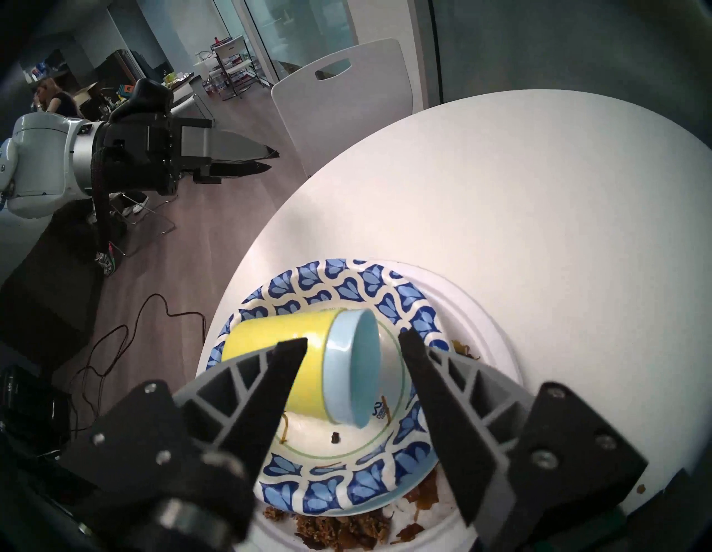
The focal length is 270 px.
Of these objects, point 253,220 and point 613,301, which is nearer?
point 613,301

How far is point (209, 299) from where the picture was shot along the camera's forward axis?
1.479 m

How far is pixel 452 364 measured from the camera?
93 millimetres

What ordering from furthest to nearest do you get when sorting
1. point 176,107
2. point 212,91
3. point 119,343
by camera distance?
point 212,91 > point 176,107 > point 119,343

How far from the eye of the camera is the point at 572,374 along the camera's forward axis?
0.601 feet

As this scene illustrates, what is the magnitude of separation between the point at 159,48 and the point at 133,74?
0.659m

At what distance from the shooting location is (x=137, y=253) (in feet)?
6.739

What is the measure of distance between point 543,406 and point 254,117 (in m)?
3.870

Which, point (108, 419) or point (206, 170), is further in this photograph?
point (206, 170)

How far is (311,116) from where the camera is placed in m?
0.812

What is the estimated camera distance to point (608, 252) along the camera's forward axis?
0.229 meters

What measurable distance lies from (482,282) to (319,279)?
0.155m

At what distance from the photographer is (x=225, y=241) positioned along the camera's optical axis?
1760 millimetres

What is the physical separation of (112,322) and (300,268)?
216.4cm

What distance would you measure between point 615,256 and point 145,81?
490mm

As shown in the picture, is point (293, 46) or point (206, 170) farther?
point (293, 46)

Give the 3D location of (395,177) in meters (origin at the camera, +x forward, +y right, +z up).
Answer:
(0.388, 0.064, 0.135)

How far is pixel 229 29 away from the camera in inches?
145.38

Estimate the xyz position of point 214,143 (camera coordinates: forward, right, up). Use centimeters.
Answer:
(21.6, -11.6, 10.7)

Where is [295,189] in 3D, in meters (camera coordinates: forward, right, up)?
(1.878, -0.400, 0.564)

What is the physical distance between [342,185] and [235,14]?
483.1 centimetres

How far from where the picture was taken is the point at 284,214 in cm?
40.9

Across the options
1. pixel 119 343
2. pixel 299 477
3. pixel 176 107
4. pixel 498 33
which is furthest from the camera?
pixel 176 107
